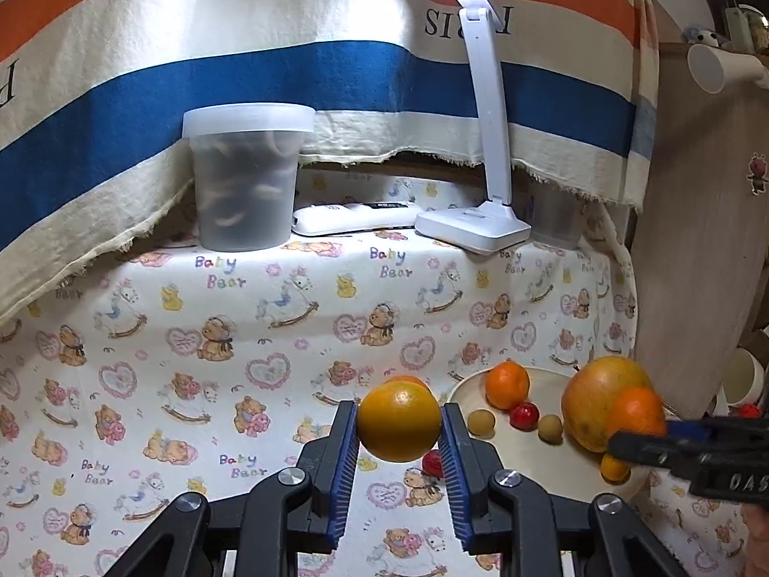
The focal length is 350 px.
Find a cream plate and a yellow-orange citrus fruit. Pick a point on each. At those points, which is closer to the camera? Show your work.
Cream plate: pixel (464, 389), depth ≈ 31.9 cm
Yellow-orange citrus fruit: pixel (400, 423), depth ≈ 10.3 cm
Comparison: 10.3 < 31.9
Closer: yellow-orange citrus fruit
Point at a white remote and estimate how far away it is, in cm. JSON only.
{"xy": [355, 217], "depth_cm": 29.7}
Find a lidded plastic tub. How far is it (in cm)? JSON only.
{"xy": [248, 178], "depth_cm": 21.0}
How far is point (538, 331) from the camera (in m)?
0.367
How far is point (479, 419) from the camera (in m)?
0.281
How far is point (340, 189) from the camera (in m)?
0.343
